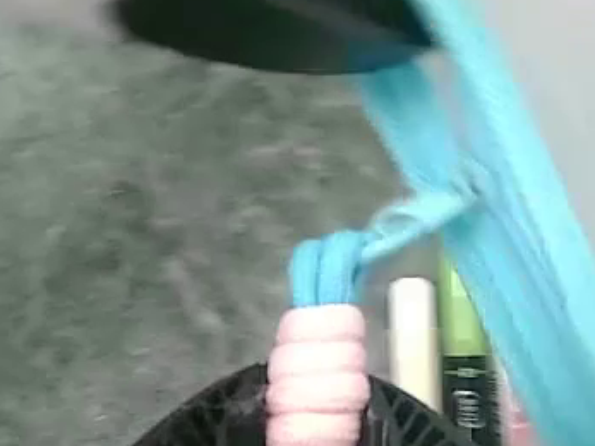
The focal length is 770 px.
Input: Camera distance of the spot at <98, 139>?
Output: 23.9 cm from the camera.
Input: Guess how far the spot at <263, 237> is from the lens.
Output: Maybe 23.7 cm.
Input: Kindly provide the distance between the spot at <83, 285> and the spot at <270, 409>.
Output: They're about 12.4 cm apart.
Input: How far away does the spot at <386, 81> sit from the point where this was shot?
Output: I'd say 16.8 cm.
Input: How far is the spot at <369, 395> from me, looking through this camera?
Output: That's 12.4 cm.
